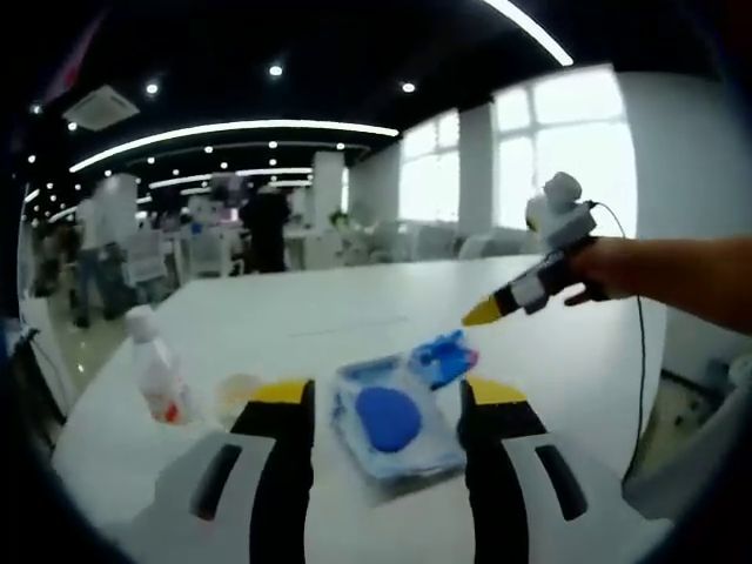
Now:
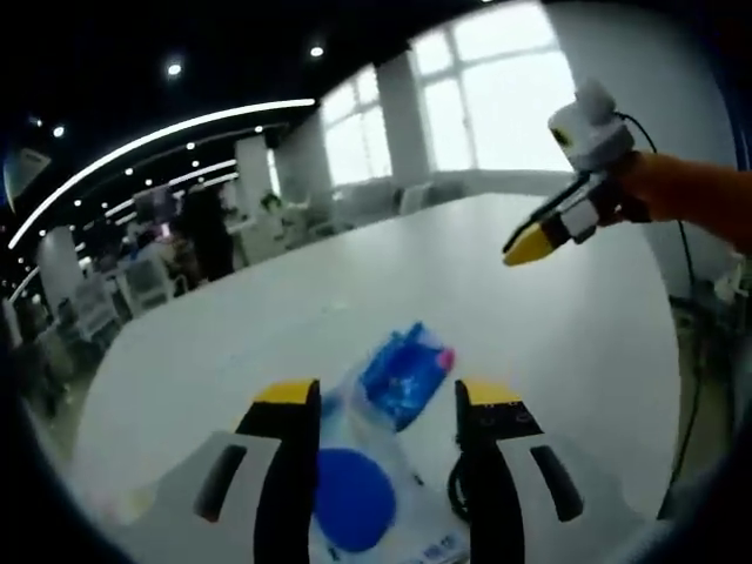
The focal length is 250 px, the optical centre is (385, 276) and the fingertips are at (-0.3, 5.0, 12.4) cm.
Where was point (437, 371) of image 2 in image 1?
[464, 364]
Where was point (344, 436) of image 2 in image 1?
[397, 383]
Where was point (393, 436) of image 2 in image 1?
[429, 389]
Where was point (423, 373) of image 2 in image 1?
[455, 361]
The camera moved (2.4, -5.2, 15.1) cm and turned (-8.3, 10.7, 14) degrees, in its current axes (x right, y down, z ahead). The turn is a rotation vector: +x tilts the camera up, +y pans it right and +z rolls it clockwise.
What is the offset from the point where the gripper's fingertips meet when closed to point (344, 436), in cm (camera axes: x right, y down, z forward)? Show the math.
In image 1: (397, 383)
Lens distortion: too large to triangulate
Depth ~ 20.8 cm
Right of the camera ~ -4.0 cm
Down from the camera ~ 15.9 cm
From the fingertips = (right, down, depth) - fingertips = (-4.0, 15.9, 20.8) - (-0.3, 5.0, 12.4) = (-3.7, 10.9, 8.4) cm
If I closed now, would that point be between the fingertips? no
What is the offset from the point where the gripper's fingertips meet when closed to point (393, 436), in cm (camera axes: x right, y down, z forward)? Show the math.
In image 1: (429, 389)
Lens distortion: too large to triangulate
Depth ~ 20.2 cm
Right of the camera ~ 0.7 cm
Down from the camera ~ 15.3 cm
From the fingertips = (right, down, depth) - fingertips = (0.7, 15.3, 20.2) - (-0.3, 5.0, 12.4) = (1.0, 10.3, 7.8) cm
If I closed now, would that point be between the fingertips? no
